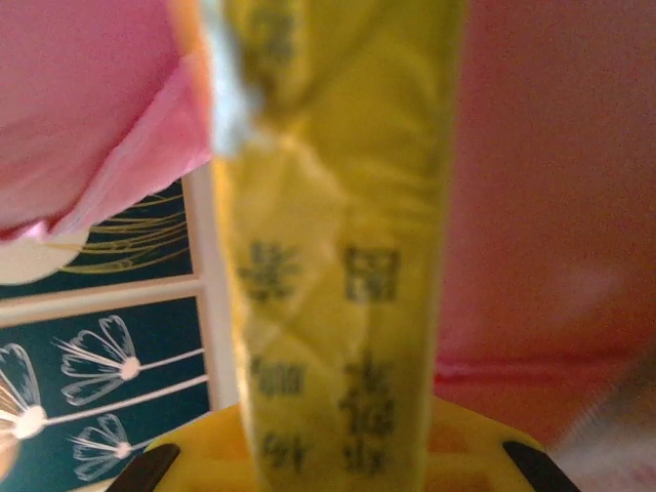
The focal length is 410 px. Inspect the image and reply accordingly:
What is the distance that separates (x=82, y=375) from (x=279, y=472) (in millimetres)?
796

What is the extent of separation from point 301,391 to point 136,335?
2.566ft

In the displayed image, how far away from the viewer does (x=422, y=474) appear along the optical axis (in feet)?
0.185

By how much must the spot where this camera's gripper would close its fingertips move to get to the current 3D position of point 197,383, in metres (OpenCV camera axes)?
(-0.253, 0.223, 0.683)

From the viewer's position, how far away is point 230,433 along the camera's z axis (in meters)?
0.069

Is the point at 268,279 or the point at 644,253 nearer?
the point at 268,279

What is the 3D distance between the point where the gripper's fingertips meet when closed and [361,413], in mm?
41

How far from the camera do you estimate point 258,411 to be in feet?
0.183

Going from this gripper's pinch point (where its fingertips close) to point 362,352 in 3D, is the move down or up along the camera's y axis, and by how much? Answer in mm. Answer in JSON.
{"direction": "up", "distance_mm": 21}

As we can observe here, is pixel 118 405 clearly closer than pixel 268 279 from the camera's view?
No

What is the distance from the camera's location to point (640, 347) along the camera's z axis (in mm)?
158

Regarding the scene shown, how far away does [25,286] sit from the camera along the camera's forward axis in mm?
680

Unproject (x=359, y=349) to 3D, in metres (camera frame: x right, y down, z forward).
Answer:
(0.004, 0.013, 0.054)

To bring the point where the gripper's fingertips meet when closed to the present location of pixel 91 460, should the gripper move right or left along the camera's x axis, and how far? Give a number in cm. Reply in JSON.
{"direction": "left", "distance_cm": 41.3}

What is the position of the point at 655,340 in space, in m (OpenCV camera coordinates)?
(0.125, 0.035, 0.153)

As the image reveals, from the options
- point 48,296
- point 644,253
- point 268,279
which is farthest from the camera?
point 48,296

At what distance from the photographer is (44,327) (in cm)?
68.5

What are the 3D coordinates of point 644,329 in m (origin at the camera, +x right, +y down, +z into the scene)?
(0.124, 0.031, 0.156)

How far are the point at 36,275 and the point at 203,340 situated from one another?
1.005ft

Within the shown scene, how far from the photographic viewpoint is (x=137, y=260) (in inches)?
29.43

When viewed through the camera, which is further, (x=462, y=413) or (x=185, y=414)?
(x=185, y=414)

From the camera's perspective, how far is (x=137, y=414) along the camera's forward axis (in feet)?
2.411

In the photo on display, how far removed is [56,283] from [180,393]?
295 mm

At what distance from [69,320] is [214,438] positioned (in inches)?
30.46

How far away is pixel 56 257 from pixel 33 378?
0.673 feet

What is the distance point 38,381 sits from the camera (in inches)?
26.49

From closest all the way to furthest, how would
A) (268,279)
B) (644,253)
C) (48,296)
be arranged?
(268,279)
(644,253)
(48,296)
